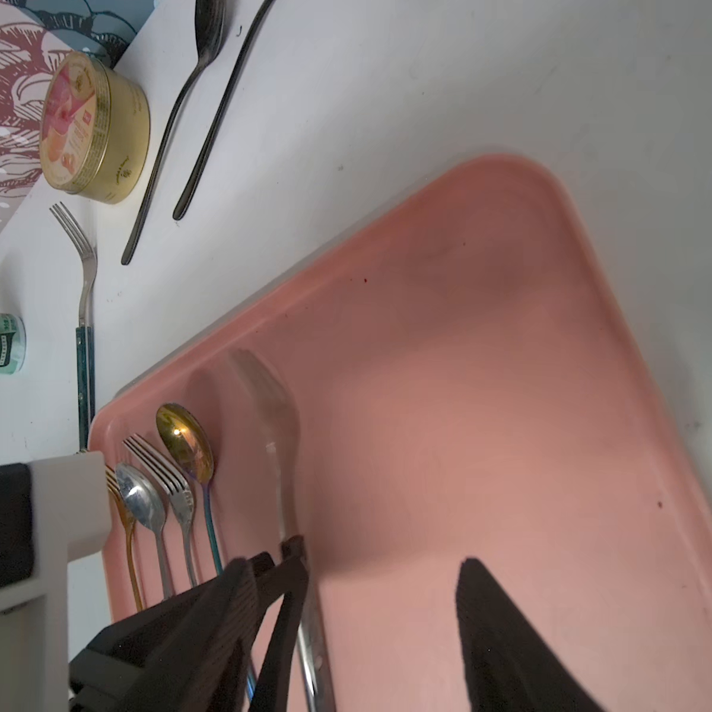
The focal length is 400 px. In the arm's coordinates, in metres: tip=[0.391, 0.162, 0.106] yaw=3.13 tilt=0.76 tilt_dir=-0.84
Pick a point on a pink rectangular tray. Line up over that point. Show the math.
Pink rectangular tray: at (488, 434)
Where the gripper would land: (472, 491)
Gap right in the picture: about 0.008 m
Gap up in the picture: about 0.024 m
Picture right, in the arm's axes = (cos(yaw), sin(yaw)) = (cos(3.13), sin(3.13)) = (-1.000, 0.012)
Picture up, in the arm's axes = (-sin(yaw), cos(yaw)) = (-0.012, -1.000)
Move = gap right * picture right + gap up * picture up = 0.008 * (-1.000, 0.012) + 0.024 * (-0.012, -1.000) = (-0.008, -0.024) m
Target = tip + move = (0.391, 0.162) + (-0.008, -0.024) = (0.383, 0.138) m
Distance to move = sqrt((-0.008)^2 + (-0.024)^2) = 0.025 m
Lined up to begin with (within 0.02 m)? 0.025 >= 0.02, so no
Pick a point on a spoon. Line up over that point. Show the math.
Spoon: at (211, 25)
Where the gripper would land: (472, 491)
Gap right in the picture: about -0.164 m
Gap up in the picture: about 0.265 m
Picture right, in the arm's axes = (cos(yaw), sin(yaw)) = (cos(3.13), sin(3.13)) = (-1.000, 0.012)
Picture up, in the arm's axes = (-sin(yaw), cos(yaw)) = (-0.012, -1.000)
Move = gap right * picture right + gap up * picture up = -0.164 * (-1.000, 0.012) + 0.265 * (-0.012, -1.000) = (0.161, -0.267) m
Target = tip + move = (0.391, 0.162) + (0.161, -0.267) = (0.552, -0.105) m
Distance to move = sqrt(0.161^2 + (-0.267)^2) = 0.312 m
Lined up to begin with (within 0.02 m)? 0.312 >= 0.02, so no
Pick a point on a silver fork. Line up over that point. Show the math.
Silver fork: at (85, 334)
Where the gripper would land: (472, 491)
Gap right in the picture: about -0.343 m
Gap up in the picture: about 0.083 m
Picture right, in the arm's axes = (cos(yaw), sin(yaw)) = (cos(3.13), sin(3.13)) = (-1.000, 0.012)
Picture up, in the arm's axes = (-sin(yaw), cos(yaw)) = (-0.012, -1.000)
Move = gap right * picture right + gap up * picture up = -0.343 * (-1.000, 0.012) + 0.083 * (-0.012, -1.000) = (0.342, -0.087) m
Target = tip + move = (0.391, 0.162) + (0.342, -0.087) = (0.733, 0.075) m
Distance to move = sqrt(0.342^2 + (-0.087)^2) = 0.353 m
Lined up to begin with (within 0.02 m)? 0.353 >= 0.02, so no
